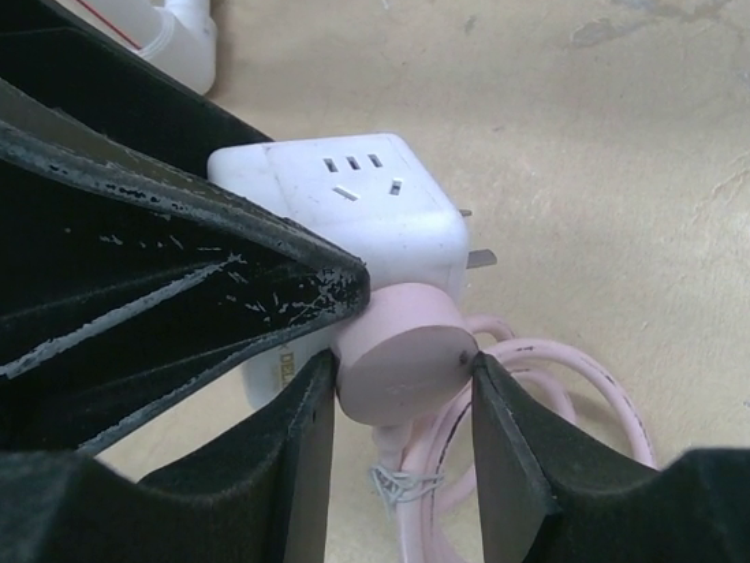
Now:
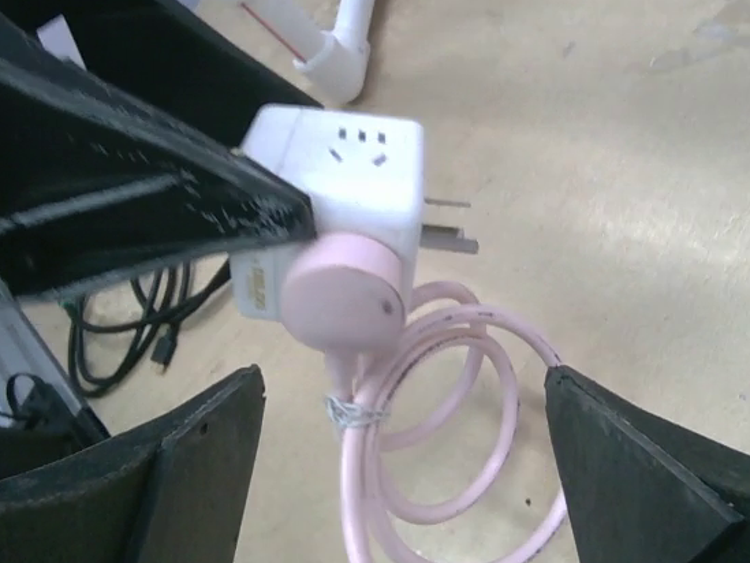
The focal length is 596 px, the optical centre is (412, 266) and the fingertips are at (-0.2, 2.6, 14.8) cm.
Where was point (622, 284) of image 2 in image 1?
[589, 293]
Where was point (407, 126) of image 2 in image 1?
[392, 142]
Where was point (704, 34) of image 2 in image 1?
[623, 4]
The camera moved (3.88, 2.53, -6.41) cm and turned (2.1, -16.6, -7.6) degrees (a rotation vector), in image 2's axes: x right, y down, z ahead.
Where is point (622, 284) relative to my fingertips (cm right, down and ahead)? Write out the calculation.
In image 1: (589, 293)
Lens distortion: small
With the camera's turn undone = (589, 293) rotated by (-2.1, 16.6, 7.6) degrees = (794, 360)
Shift in x = 794 − 622 = 172 px
Pixels from centre = 794 − 412 = 382 px
Depth = (focal length × move right − pixels from centre × move ahead) / shift = (596 × 3.88 − 382 × (-6.41)) / 172 = (2312.48 − (-2448.62)) / 172 = 4761.1 / 172 = 27.7 cm
Right of the camera = (x − centre x) × depth / focal length = (622 − 412) × 27.7 / 596 = 9.8 cm
Down from the camera = (y − centre y) × depth / focal length = (284 − 266) × 27.7 / 596 = 0.8 cm
Offset = (right, down, depth) − fingertips = (9.8, 0.8, 27.7) − (-0.2, 2.6, 14.8) = (10.0, -1.8, 12.9) cm
Would the fingertips close on that exact spot? no
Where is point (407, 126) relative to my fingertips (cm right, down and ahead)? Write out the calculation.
In image 1: (392, 142)
Lens distortion: small
With the camera's turn undone = (392, 142) rotated by (-2.1, 16.6, 7.6) degrees = (583, 171)
Shift in x = 583 − 407 = 176 px
Pixels from centre = 583 − 412 = 171 px
Depth = (focal length × move right − pixels from centre × move ahead) / shift = (596 × 3.88 − 171 × (-6.41)) / 176 = (2312.48 − (-1096.11)) / 176 = 3408.59 / 176 = 19.4 cm
Right of the camera = (x − centre x) × depth / focal length = (407 − 412) × 19.4 / 596 = -0.2 cm
Down from the camera = (y − centre y) × depth / focal length = (126 − 266) × 19.4 / 596 = -4.6 cm
Offset = (right, down, depth) − fingertips = (-0.2, -4.6, 19.4) − (-0.2, 2.6, 14.8) = (0.0, -7.2, 4.6) cm
Would the fingertips close on that exact spot? no
